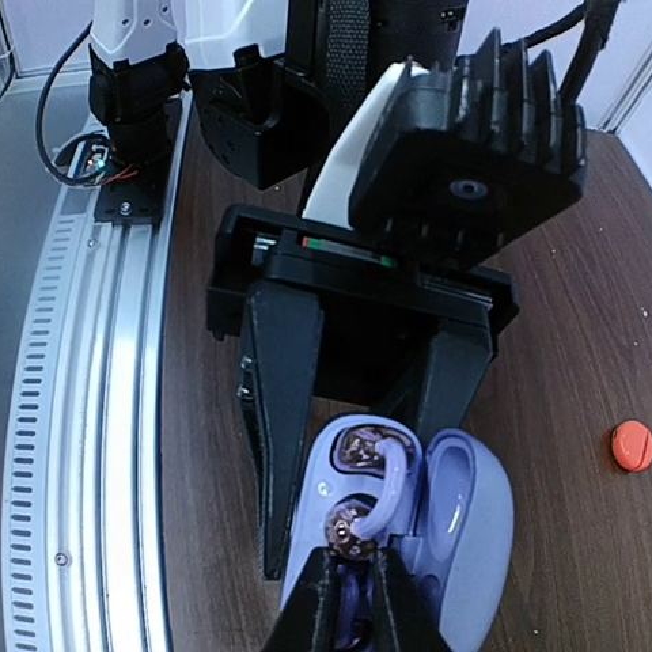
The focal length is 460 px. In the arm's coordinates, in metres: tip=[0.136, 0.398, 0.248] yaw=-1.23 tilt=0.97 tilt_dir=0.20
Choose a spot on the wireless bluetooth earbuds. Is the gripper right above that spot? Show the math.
Wireless bluetooth earbuds: pixel (376, 491)
Where the gripper would land: (353, 570)
Error right in the image: about 0.004 m
Error up in the image: about 0.019 m
Image right, in the arm's axes = (cos(yaw), sin(yaw)) = (cos(-1.23), sin(-1.23)) = (0.334, -0.942)
Image up, in the arm's axes = (-sin(yaw), cos(yaw)) = (0.942, 0.334)
Move = error right * image right + error up * image up = 0.004 * (0.334, -0.942) + 0.019 * (0.942, 0.334) = (0.019, 0.003) m
Goal = tip + move = (0.136, 0.398) + (0.019, 0.003) = (0.155, 0.401) m
Distance to move = sqrt(0.019^2 + 0.003^2) = 0.019 m
Lined up (within 0.02 m)? 0.019 < 0.02, so yes
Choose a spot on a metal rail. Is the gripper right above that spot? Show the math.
Metal rail: pixel (83, 448)
Where the gripper would land: (353, 570)
Error right in the image: about -0.160 m
Error up in the image: about 0.077 m
Image right, in the arm's axes = (cos(yaw), sin(yaw)) = (cos(-1.23), sin(-1.23)) = (0.334, -0.942)
Image up, in the arm's axes = (-sin(yaw), cos(yaw)) = (0.942, 0.334)
Move = error right * image right + error up * image up = -0.160 * (0.334, -0.942) + 0.077 * (0.942, 0.334) = (0.019, 0.176) m
Goal = tip + move = (0.136, 0.398) + (0.019, 0.176) = (0.155, 0.574) m
Distance to move = sqrt(0.019^2 + 0.176^2) = 0.177 m
Lined up (within 0.02 m)? 0.177 >= 0.02, so no
